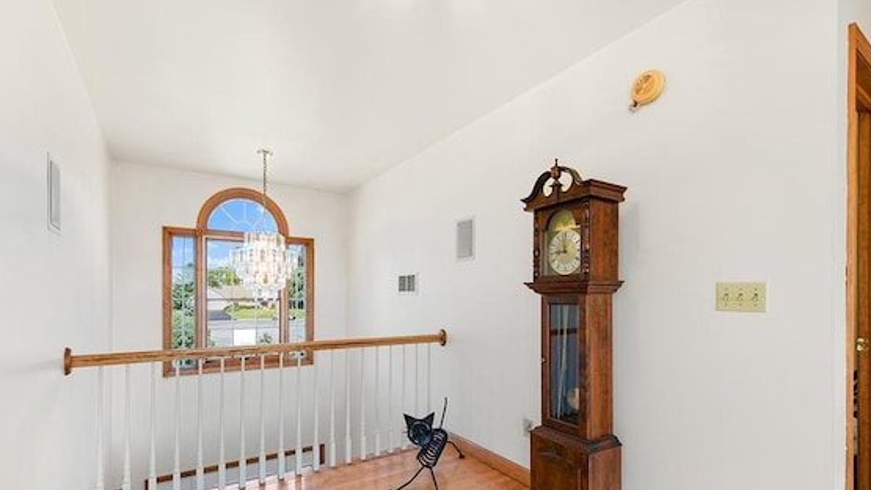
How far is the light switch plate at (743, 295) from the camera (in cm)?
173.5
